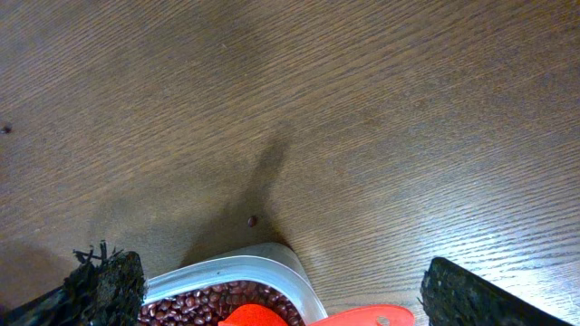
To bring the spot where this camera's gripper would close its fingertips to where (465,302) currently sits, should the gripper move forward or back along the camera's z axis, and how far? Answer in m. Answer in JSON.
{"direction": "back", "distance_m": 0.020}

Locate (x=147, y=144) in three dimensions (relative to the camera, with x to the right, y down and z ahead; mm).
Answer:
(-114, -14, 238)

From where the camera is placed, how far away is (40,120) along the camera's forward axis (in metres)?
0.249

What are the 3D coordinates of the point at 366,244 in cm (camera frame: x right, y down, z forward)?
(6.1, 6.3, 22.5)

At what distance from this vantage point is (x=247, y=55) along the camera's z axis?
0.699ft

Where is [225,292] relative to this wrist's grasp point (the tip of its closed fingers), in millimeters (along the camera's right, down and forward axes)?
(-37, 43, 79)

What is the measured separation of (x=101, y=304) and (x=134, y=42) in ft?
0.687

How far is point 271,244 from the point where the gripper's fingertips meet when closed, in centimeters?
13.5

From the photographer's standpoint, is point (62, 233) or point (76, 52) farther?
point (62, 233)

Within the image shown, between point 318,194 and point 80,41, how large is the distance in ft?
0.732

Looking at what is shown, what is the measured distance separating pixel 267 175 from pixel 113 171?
0.437 ft

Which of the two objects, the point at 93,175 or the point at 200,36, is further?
the point at 93,175

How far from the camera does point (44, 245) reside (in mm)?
272

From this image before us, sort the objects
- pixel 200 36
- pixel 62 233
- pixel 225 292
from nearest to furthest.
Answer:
pixel 225 292 → pixel 200 36 → pixel 62 233

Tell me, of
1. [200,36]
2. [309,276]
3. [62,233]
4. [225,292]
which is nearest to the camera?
[225,292]

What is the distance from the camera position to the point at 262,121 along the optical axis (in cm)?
22.0

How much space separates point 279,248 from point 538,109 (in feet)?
0.653

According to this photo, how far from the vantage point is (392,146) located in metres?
0.209

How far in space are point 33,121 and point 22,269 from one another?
14.7 centimetres

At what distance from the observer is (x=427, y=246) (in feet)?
0.716

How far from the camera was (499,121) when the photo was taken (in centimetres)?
19.6

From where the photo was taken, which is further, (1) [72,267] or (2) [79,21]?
(1) [72,267]

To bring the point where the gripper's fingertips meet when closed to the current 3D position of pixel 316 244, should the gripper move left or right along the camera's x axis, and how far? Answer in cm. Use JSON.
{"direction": "right", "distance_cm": 2.3}

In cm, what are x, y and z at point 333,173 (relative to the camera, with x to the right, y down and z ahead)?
(3.4, 0.8, 21.9)

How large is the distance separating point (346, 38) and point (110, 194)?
0.229 m

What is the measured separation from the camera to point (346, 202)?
0.221m

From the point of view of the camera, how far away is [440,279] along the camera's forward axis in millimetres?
86
